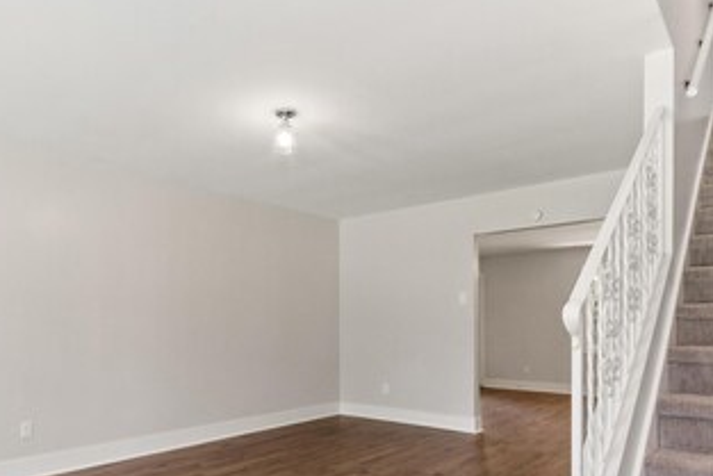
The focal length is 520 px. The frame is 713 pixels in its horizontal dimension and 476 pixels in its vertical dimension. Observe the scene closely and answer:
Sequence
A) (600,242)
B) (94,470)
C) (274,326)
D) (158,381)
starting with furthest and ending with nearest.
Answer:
(274,326) → (158,381) → (94,470) → (600,242)

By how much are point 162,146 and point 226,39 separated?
1593 millimetres

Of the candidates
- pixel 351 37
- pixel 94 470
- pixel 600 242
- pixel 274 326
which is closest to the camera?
pixel 600 242

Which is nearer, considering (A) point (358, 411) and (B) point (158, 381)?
(B) point (158, 381)

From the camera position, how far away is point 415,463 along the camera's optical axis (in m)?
3.83

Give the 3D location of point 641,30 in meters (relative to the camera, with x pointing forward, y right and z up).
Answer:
(2.57, 1.26, 0.88)

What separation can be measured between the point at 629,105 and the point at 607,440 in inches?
94.6

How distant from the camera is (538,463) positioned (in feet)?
12.6

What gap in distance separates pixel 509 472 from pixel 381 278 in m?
2.81

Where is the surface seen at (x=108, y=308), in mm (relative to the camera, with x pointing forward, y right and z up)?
(4066, -2032, -607)

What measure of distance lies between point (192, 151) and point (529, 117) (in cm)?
237

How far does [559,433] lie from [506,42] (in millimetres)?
3931

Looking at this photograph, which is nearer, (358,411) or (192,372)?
(192,372)

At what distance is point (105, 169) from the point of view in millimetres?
4255

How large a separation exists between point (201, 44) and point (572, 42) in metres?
1.72

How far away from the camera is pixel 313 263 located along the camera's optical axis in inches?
238

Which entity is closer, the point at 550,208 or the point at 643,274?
the point at 643,274

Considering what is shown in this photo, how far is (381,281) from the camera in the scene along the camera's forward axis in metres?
5.99

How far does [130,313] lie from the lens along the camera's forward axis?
4.22 metres

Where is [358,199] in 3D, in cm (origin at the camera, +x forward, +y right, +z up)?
(549, 0, 33)

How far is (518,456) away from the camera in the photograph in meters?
4.07

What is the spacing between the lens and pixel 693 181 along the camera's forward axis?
316 centimetres

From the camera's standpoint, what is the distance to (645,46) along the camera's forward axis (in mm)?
2696
